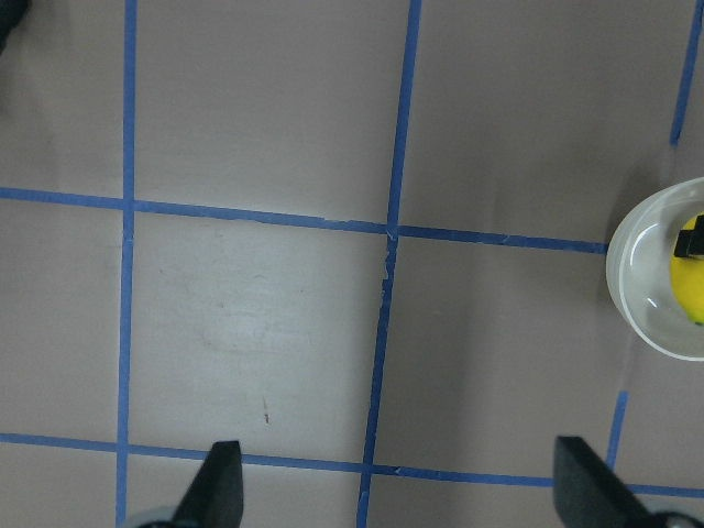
(1) From the camera's point of view, is point x=505, y=316 more than 60 cm away? (Y/N)
Solution: N
(2) How much distance separates the camera from point x=156, y=45? Report lengths in cm. Number only.
Solution: 43.8
(3) What's the distance to point x=486, y=321 from the camera position? Report lengths in cm. Number only.
Solution: 48.3
(4) Guess how far point x=419, y=378 is from the lens. Report lengths in cm. Number only.
Solution: 49.2
(5) Report the depth value at point x=332, y=290. Report lengths in cm. Number only.
Solution: 47.7
(6) I need to know: is point x=31, y=387 over 90 cm from the camera? (Y/N)
Solution: N
(7) Where along the depth axis is point x=551, y=508, counting from the camera? Report lengths in cm. Number only.
Solution: 51.8
